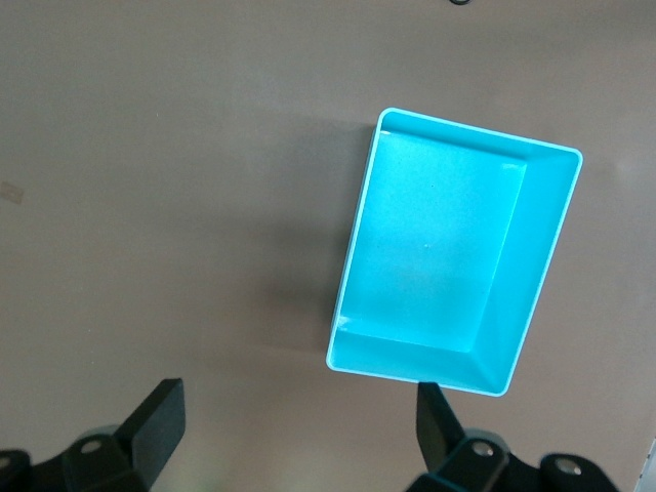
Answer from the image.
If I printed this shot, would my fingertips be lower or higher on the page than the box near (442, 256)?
Lower.
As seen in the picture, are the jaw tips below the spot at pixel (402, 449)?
No.
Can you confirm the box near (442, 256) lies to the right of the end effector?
Yes.
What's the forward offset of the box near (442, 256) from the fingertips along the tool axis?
Around 40.6 centimetres.
